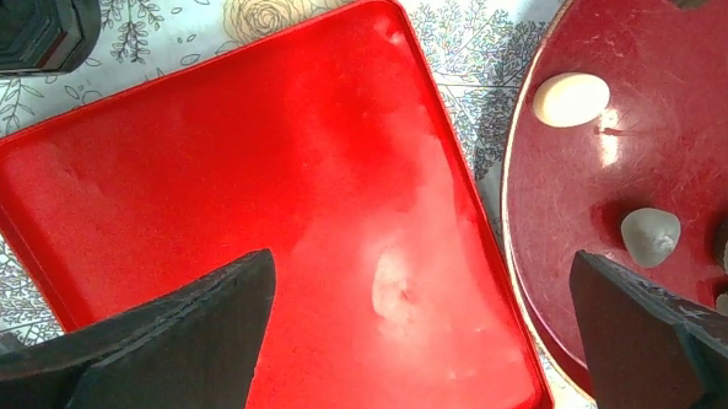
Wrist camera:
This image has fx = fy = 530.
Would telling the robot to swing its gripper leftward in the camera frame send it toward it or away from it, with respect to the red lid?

Toward it.

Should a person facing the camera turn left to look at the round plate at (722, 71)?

Yes.

